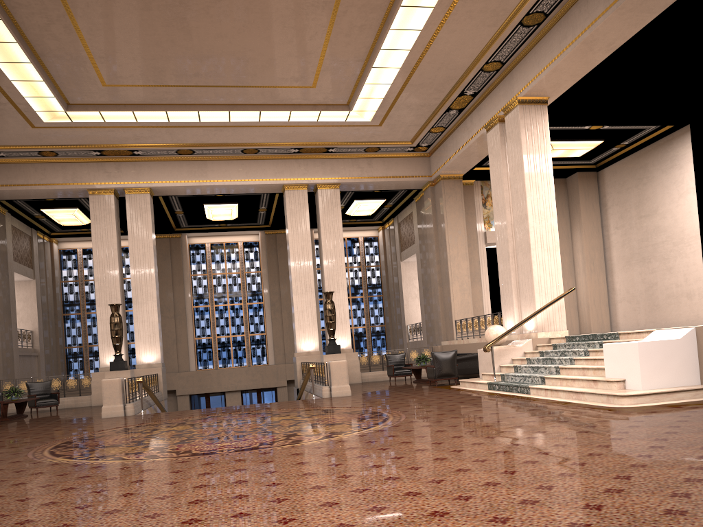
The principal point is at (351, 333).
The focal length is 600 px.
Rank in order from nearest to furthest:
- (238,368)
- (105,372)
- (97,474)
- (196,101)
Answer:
(97,474) → (196,101) → (105,372) → (238,368)

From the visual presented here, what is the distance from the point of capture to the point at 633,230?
1868cm

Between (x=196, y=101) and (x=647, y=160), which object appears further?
(x=647, y=160)

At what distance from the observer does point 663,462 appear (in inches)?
174

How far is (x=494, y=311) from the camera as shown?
91.6 feet

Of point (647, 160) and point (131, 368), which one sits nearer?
point (647, 160)

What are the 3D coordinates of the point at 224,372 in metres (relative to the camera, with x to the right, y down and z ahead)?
(-5.17, 1.60, 24.55)

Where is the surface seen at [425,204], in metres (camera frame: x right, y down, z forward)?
(2.50, -4.31, 20.34)

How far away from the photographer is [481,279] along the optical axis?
789 inches

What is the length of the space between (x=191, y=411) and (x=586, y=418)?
27.2 feet

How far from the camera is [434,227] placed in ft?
64.9

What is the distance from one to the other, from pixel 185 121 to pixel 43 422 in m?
8.28

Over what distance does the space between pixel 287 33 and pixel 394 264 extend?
13946 millimetres

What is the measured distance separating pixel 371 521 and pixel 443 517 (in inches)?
16.4

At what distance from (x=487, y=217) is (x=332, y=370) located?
949 centimetres

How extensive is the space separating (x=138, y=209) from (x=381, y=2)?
10020 millimetres

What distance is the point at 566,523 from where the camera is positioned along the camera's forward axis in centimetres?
317

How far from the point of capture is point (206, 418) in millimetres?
10756

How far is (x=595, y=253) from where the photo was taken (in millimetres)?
20037

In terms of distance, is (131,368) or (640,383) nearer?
(640,383)

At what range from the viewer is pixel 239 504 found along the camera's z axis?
4.13 meters

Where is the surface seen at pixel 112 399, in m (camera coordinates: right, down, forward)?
(-5.01, 1.39, 12.70)

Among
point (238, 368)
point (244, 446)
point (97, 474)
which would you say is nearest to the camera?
point (97, 474)
